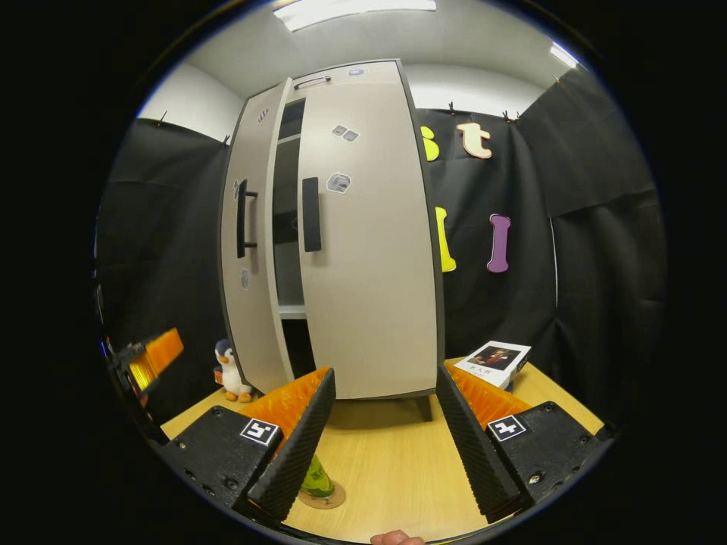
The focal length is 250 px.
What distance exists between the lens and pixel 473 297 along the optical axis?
97.5 cm

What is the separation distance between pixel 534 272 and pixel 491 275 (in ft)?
0.894

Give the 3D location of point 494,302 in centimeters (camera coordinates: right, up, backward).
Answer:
(60.8, -15.6, -98.8)

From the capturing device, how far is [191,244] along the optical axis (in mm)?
955

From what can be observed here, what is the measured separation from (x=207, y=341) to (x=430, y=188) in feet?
3.927

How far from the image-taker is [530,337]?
3.303 feet

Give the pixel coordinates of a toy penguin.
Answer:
(229, 370)

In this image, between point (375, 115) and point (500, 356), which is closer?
point (375, 115)

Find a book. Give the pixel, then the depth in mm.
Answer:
(497, 360), 548 mm

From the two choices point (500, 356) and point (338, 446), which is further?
point (500, 356)

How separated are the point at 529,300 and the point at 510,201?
1.849ft

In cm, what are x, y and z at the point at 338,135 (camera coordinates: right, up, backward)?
(-5.4, 30.0, -39.1)

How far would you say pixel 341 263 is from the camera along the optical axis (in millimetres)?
401

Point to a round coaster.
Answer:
(332, 499)

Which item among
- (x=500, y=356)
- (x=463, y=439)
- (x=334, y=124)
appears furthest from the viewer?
(x=500, y=356)

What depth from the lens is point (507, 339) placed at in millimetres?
1015

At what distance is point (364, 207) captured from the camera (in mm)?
398

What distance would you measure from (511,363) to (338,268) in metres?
0.532

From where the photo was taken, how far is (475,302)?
979 millimetres

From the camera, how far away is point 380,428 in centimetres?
48.3

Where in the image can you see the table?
(392, 462)
